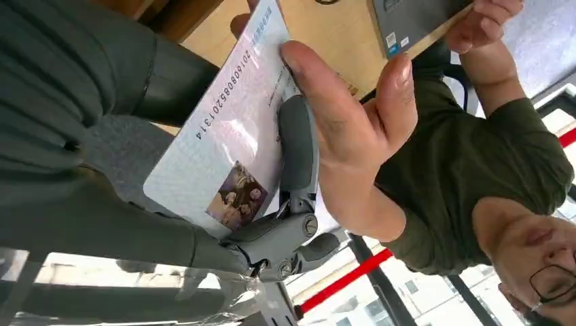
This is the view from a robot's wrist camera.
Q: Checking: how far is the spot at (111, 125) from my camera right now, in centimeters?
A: Maybe 127.2 centimeters.
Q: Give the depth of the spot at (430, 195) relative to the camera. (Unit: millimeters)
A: I'd estimate 680 millimeters.
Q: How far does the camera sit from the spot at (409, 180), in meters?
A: The camera is 0.716 meters from the spot at (409, 180).
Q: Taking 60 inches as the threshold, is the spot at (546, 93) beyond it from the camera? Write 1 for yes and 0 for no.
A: 1
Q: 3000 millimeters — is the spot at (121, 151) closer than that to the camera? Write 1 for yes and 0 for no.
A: 1
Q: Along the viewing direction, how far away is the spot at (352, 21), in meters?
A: Estimated at 0.451 meters.
